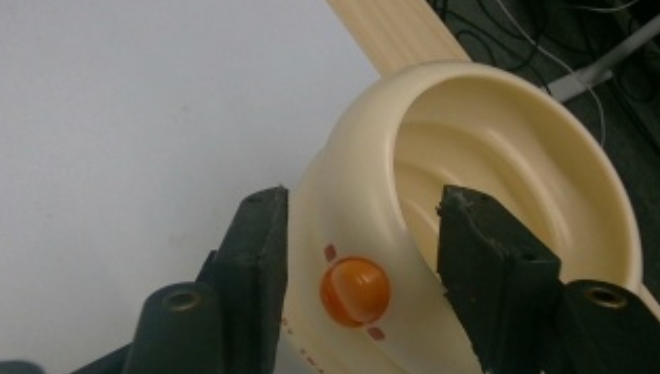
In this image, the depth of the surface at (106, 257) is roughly 174 millimeters.
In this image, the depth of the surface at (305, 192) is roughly 129 millimeters.
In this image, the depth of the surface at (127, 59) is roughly 211 millimeters.
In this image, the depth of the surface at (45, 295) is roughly 162 millimeters.
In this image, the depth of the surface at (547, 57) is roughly 1398 millimeters.
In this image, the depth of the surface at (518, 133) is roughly 162 millimeters.
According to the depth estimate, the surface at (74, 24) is 208 millimeters from the camera.
